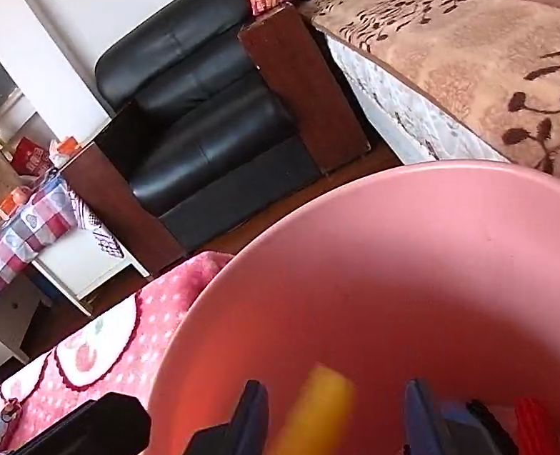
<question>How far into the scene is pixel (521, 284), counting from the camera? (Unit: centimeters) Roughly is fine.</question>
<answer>Looks like 21 centimeters.</answer>
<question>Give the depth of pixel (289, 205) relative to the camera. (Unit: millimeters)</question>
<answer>1404 millimeters from the camera.</answer>
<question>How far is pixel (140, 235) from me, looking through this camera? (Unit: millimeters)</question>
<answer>1477 millimeters, roughly.</answer>
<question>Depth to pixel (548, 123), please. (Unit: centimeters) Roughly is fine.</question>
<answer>24 centimeters.</answer>
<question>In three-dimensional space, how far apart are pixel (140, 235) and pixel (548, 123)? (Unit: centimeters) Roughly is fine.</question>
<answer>140 centimeters or so.</answer>
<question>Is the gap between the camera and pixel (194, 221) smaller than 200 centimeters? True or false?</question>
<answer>True</answer>
